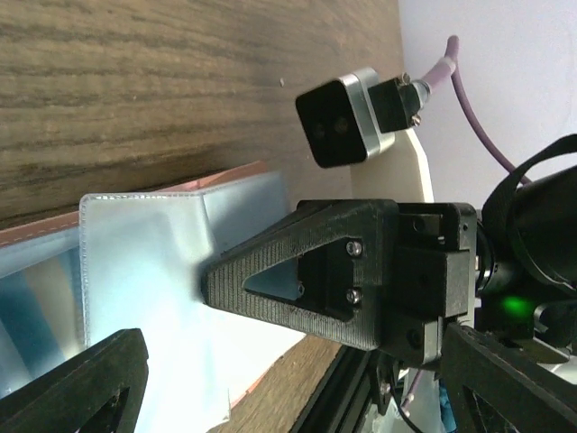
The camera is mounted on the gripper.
- How far away from the viewer does the spot at pixel column 423, row 279 sit (cm)?
= 14.6
- I'd like the distance from the camera to the spot at pixel column 251, row 93. Report lengths in cm.
= 20.9
- Give me the depth of the spot at pixel column 368, row 327. Report lengths in cm.
= 15.1
- Find the depth of the spot at pixel column 307, row 133. Report lengths in cm.
= 18.8
- Let me know the depth of the spot at pixel column 422, row 59. Report lengths in cm.
= 62.1
- For this image, is the spot at pixel column 153, row 232 less than 30 cm away from the camera? Reply YES or NO.
= YES.
